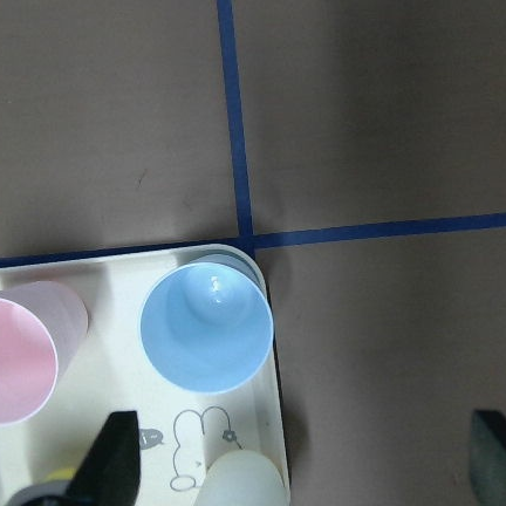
> I'm aiming for the pale blue cup at column 206, row 315: left or right from here? Reply in plain English.
From what I can see, left.
> what's the forward distance to the pale blue cup at column 206, row 315 from the fingertips along the approach axis
Reply in plain English.
Something like 0.228m.
